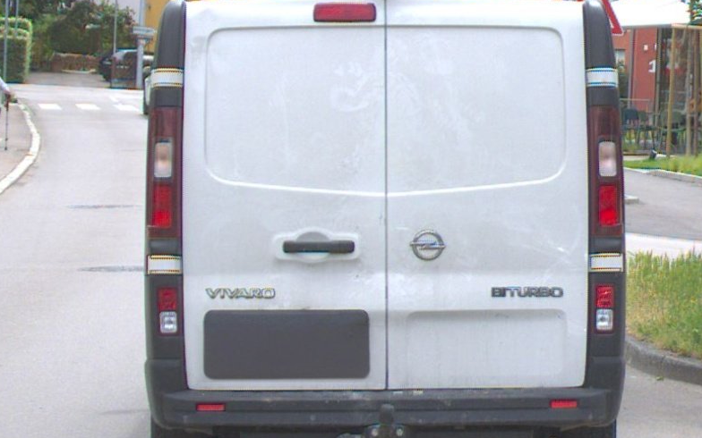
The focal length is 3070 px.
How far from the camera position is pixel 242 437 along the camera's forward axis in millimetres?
11065

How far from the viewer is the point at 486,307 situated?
11.2m

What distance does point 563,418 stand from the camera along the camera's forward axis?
11027mm

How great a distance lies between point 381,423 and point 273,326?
521mm

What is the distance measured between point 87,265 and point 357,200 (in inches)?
654

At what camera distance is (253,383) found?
436 inches

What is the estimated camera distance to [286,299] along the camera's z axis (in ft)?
36.5

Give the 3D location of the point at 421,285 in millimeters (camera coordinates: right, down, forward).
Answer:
(254, 240, 11073)

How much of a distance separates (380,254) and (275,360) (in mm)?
539

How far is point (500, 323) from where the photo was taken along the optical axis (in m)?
11.1

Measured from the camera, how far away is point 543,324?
11.1 m

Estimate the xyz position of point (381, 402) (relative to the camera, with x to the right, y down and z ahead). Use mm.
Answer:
(112, 665, 11180)

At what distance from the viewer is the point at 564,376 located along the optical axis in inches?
439

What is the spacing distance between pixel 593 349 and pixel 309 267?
1080 mm

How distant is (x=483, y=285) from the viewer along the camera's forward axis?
11.2m

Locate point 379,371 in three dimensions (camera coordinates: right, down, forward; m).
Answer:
(0.10, 0.55, 11.18)
